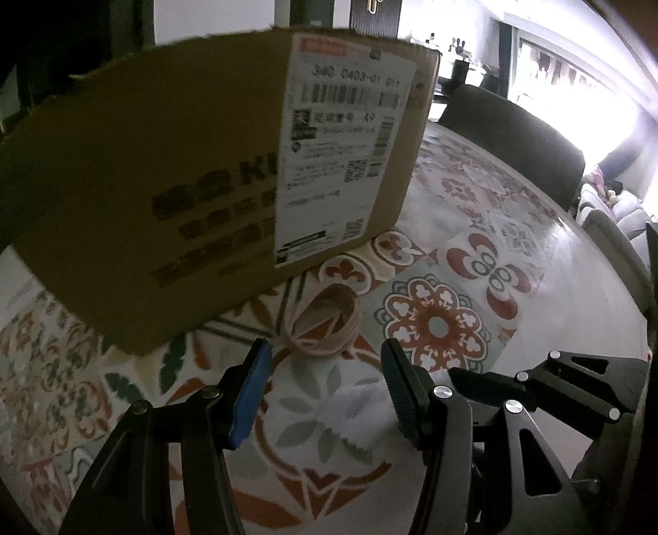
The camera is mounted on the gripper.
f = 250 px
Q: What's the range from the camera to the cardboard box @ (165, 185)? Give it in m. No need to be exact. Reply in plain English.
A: From the viewpoint of this photo, the cardboard box @ (165, 185) is 0.07 metres away.
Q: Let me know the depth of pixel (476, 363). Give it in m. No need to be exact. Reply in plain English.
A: The distance from the camera to pixel (476, 363) is 0.14 metres.
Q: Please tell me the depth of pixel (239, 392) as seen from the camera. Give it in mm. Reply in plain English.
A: The estimated depth of pixel (239, 392) from the camera is 79 millimetres.
